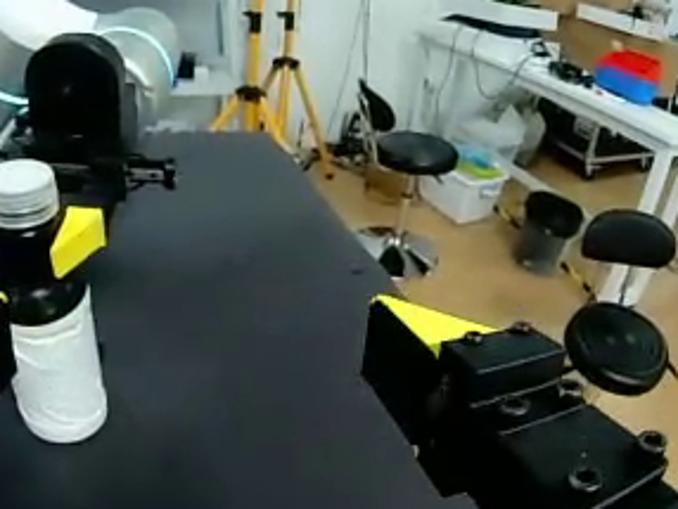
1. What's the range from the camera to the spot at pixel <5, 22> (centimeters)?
About 34.3 centimeters.
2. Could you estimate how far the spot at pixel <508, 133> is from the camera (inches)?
About 106.5 inches from the camera.
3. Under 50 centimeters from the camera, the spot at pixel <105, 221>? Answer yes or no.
Yes.
